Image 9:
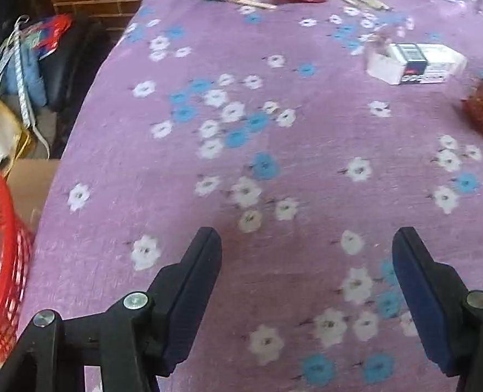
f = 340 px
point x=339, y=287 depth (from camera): 0.226 metres.
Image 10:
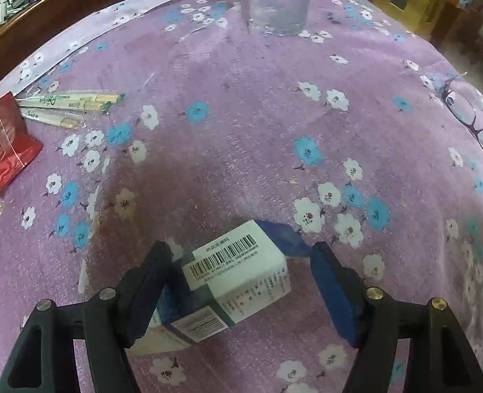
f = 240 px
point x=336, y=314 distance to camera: 0.078 metres.
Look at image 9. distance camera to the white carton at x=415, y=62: 0.303 metres.
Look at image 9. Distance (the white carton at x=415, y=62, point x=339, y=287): 0.249 metres.
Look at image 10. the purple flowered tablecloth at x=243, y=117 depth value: 0.197 metres.
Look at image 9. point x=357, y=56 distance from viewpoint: 0.355 metres.
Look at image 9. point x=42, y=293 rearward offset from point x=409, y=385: 0.048 metres.
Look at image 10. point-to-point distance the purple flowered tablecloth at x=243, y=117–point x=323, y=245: 0.133 metres.
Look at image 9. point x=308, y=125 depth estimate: 0.303 metres.
